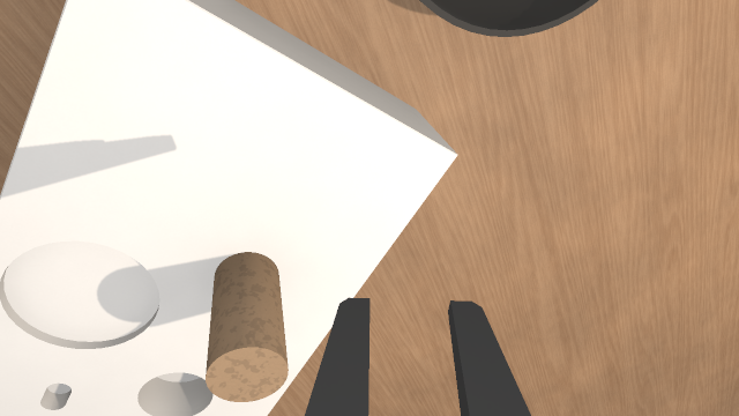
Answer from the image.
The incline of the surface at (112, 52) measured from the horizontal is 0 deg.
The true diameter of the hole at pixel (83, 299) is 0.055 m.
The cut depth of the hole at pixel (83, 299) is 0.004 m.
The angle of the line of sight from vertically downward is 34 deg.
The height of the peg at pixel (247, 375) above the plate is 0.050 m.
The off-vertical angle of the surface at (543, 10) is 17 deg.
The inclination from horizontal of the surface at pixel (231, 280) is 90 deg.
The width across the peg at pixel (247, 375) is 0.026 m.
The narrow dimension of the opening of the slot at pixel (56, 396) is 0.010 m.
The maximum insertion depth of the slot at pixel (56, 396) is 0.009 m.
